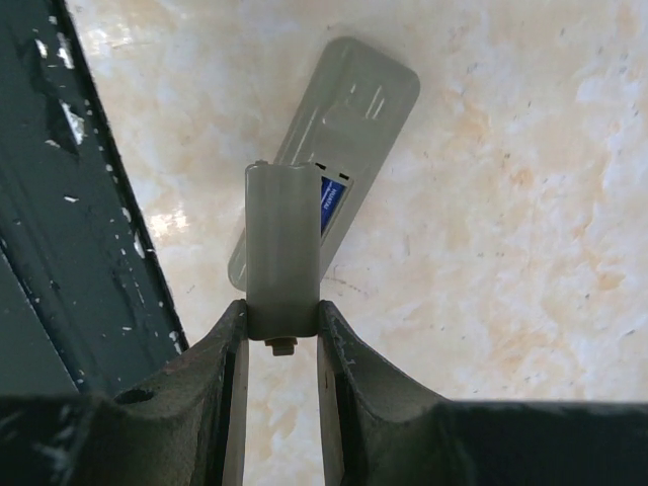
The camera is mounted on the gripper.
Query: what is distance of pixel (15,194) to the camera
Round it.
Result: 19 cm.
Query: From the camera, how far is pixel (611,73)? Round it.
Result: 24 cm.
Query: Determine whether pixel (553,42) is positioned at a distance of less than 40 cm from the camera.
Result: Yes.
